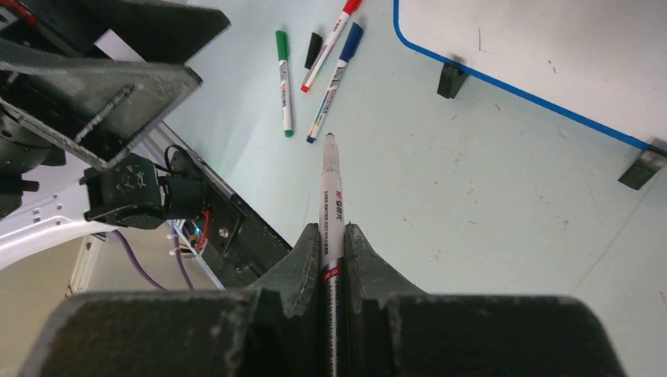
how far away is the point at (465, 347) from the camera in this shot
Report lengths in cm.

That's 3.1 centimeters.

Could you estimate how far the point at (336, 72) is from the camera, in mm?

380 millimeters or so.

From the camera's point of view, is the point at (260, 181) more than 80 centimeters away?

No

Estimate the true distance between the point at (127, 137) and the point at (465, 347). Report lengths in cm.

Close to 23.1 centimeters.

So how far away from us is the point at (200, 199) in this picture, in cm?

Approximately 49.2 centimeters.

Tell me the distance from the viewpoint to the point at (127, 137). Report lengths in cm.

I'd say 20.8 centimeters.

